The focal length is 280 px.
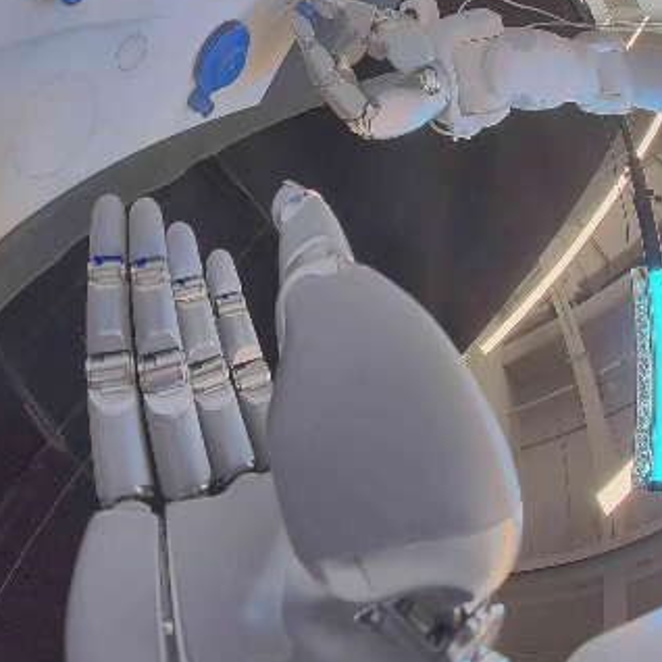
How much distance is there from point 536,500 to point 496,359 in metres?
1.124

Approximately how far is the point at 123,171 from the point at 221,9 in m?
0.148

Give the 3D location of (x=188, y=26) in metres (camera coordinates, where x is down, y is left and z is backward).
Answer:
(-0.180, 0.104, -0.141)

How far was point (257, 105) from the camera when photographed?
359 millimetres

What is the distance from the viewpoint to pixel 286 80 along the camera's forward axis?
1.215ft

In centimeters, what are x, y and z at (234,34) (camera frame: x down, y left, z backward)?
(-20.3, 8.0, -17.7)

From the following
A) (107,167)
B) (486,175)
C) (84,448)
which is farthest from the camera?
(486,175)

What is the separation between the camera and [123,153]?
183mm

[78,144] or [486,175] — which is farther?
[486,175]

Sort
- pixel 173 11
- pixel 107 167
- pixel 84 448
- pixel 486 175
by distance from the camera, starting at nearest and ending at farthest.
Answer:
pixel 173 11, pixel 107 167, pixel 84 448, pixel 486 175

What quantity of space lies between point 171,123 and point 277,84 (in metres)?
0.215

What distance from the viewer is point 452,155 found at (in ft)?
2.603

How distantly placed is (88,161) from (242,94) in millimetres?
215

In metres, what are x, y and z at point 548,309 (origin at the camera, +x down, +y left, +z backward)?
(-0.126, -2.145, -2.317)

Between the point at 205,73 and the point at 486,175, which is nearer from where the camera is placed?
the point at 205,73

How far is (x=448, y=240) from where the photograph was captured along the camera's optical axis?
0.917 metres

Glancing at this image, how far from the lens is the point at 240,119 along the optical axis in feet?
1.148

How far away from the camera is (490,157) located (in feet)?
2.567

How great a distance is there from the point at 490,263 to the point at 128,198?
109.0 centimetres

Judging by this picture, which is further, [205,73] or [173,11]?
[205,73]

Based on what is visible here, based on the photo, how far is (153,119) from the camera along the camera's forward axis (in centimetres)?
18.8

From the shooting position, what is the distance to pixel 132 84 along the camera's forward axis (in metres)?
0.138

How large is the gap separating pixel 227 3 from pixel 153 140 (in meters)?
0.124
